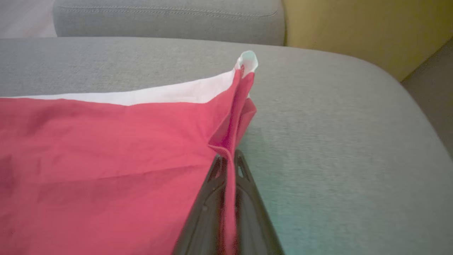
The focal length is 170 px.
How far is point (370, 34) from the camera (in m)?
0.323
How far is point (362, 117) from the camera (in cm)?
19.3
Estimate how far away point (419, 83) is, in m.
0.404
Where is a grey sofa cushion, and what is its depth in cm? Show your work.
Pixel: (227, 20)
Edges: (54, 22), (284, 22)
Size in pixels = 284 − 54 = 230 px
True size ≈ 52.8 cm
Depth = focal length × true size / size in pixels = 170 × 52.8 / 230 = 39.0 cm
